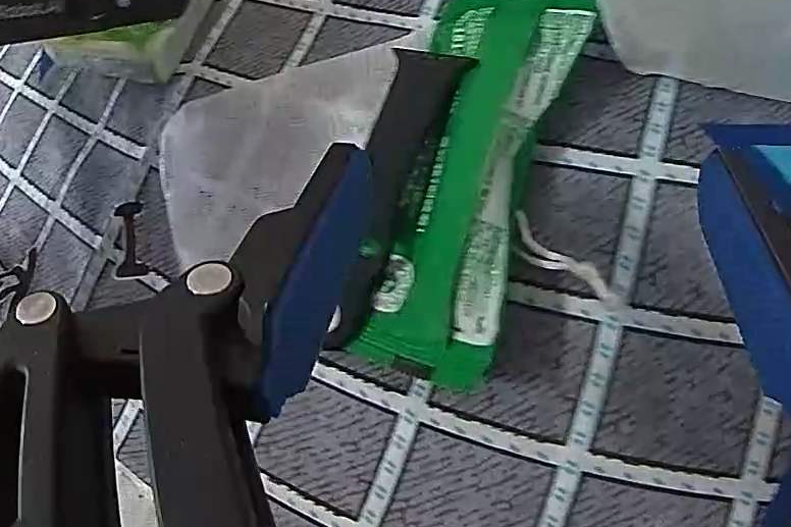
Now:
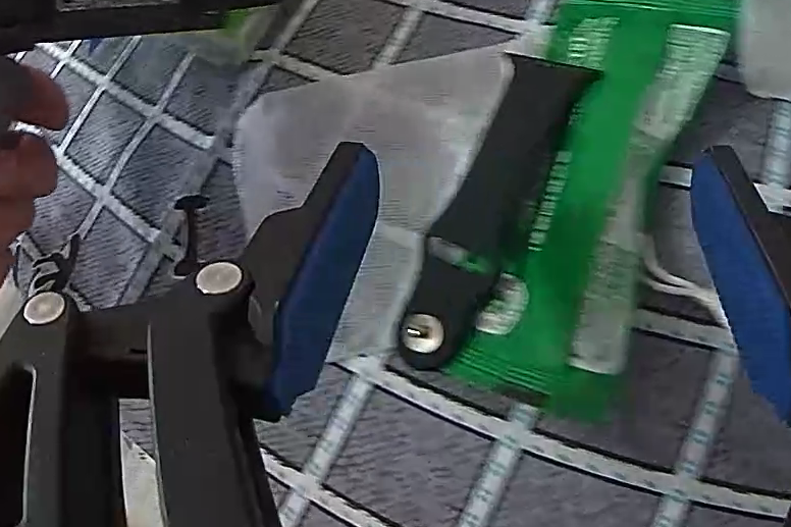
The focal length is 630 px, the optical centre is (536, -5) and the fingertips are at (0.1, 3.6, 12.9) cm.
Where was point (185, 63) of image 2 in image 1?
[121, 83]
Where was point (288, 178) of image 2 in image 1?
[210, 179]
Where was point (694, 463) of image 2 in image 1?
[584, 434]
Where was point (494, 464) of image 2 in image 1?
[397, 437]
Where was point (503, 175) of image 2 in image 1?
[393, 163]
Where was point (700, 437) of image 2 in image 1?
[588, 409]
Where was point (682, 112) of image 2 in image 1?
[550, 92]
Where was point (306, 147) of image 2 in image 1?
[223, 150]
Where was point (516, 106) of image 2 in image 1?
[402, 98]
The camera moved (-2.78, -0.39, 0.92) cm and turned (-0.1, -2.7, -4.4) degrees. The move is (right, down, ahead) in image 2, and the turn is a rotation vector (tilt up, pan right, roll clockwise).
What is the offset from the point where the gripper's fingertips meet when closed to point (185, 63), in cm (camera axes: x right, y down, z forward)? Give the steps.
In image 1: (121, 83)
Lens distortion: too large to triangulate
Depth ~ 22.2 cm
Right of the camera ~ -14.0 cm
Down from the camera ~ 2.7 cm
Offset = (right, down, depth) - fingertips = (-14.0, 2.7, 22.2) - (0.1, 3.6, 12.9) = (-14.1, -0.9, 9.3) cm
Between the fingers? no
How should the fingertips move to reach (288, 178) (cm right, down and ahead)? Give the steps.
In image 1: (210, 179)
Lens distortion: too large to triangulate
Depth ~ 17.5 cm
Right of the camera ~ -7.5 cm
Down from the camera ~ 5.6 cm
Offset = (right, down, depth) - fingertips = (-7.5, 5.6, 17.5) - (0.1, 3.6, 12.9) = (-7.6, 2.0, 4.6) cm
Between the fingers? no
